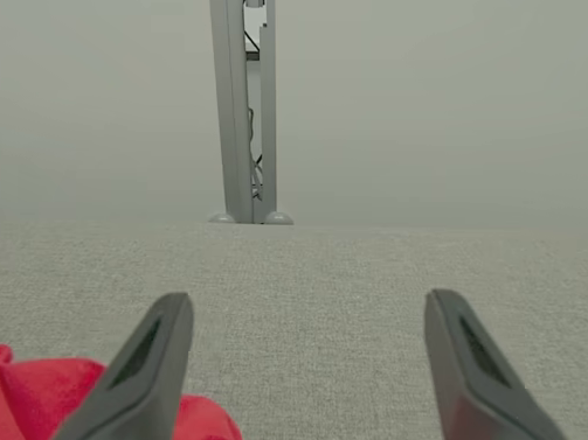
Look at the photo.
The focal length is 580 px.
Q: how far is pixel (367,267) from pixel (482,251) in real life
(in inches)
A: 3.5 in
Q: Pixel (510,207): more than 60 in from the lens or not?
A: No
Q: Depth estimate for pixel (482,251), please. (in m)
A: 0.400 m
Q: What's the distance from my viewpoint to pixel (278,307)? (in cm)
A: 32.4 cm
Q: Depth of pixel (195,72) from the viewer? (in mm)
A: 653 mm
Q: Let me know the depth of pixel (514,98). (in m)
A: 0.648 m
